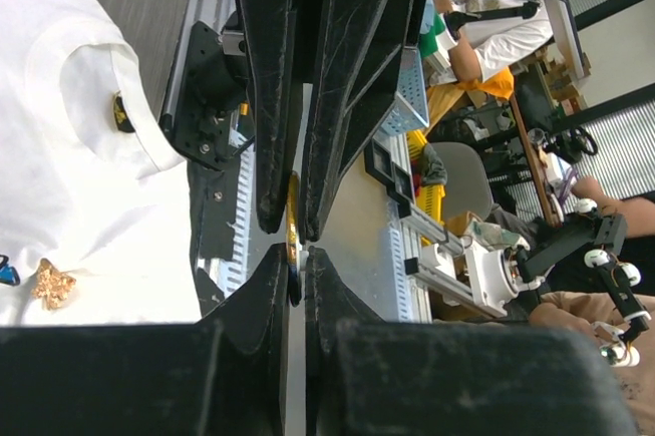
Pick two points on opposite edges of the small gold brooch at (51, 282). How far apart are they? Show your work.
True size ≈ 2.2 cm
Edges: (41, 298), (59, 271)
Size in pixels = sqrt((59 - 41)^2 + (298 - 271)^2) = 32 px
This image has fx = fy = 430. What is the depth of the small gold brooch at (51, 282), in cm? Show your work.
Depth = focal length * true size / size in pixels = 430 * 2.2 / 32 = 29.6 cm
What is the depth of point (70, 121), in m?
0.38
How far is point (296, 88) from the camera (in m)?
0.13
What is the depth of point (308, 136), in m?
0.12
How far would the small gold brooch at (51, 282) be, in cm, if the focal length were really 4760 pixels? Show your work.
Depth = focal length * true size / size in pixels = 4760 * 2.2 / 32 = 327.2 cm
